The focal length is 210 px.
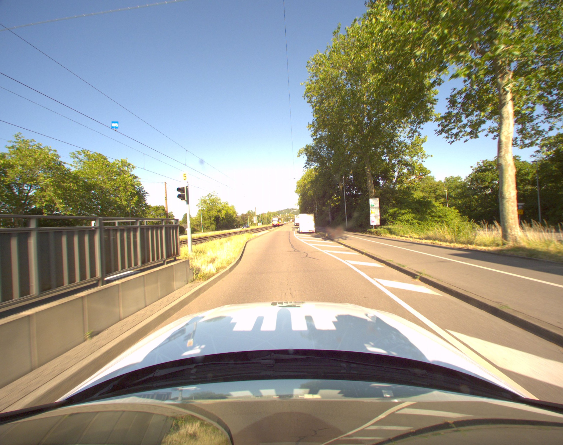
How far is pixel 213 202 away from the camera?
7262 cm

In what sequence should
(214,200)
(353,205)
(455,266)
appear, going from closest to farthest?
(455,266)
(353,205)
(214,200)

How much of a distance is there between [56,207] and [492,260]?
120 feet

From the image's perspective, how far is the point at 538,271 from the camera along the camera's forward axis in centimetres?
481

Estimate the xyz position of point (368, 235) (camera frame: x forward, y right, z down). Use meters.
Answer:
(16.61, 6.55, 1.14)

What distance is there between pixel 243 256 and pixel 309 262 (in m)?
3.39

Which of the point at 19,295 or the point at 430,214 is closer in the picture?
the point at 19,295

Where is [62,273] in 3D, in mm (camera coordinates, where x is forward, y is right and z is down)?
(2511, -2658, 617)

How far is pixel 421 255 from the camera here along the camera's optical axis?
7.53 meters

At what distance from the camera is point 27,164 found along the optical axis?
70.7ft

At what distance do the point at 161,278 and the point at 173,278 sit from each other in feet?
1.15

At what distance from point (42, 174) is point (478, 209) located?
74.3 metres

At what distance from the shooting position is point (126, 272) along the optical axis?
12.0ft

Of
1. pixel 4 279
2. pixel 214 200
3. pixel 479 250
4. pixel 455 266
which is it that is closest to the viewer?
pixel 4 279

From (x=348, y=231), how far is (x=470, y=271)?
742 inches

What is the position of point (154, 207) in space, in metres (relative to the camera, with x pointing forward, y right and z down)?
(62.84, -39.01, -3.98)

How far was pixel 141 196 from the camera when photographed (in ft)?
116

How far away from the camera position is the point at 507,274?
15.4 feet

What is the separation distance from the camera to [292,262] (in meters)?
7.90

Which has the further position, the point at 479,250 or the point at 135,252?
the point at 479,250

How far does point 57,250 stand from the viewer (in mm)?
2454

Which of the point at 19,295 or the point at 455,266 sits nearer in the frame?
the point at 19,295

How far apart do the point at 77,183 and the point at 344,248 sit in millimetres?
30890
